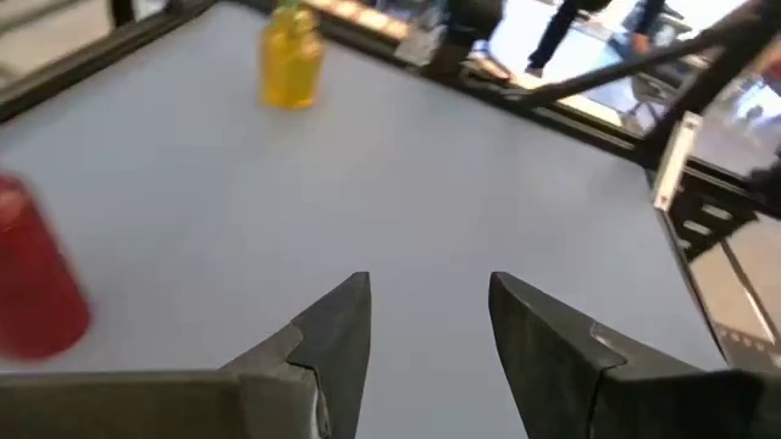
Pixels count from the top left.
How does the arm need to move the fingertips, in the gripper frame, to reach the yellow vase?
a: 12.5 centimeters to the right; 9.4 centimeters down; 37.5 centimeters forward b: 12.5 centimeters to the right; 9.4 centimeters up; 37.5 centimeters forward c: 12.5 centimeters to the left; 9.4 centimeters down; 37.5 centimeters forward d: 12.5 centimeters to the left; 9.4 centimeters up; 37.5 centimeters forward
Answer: d
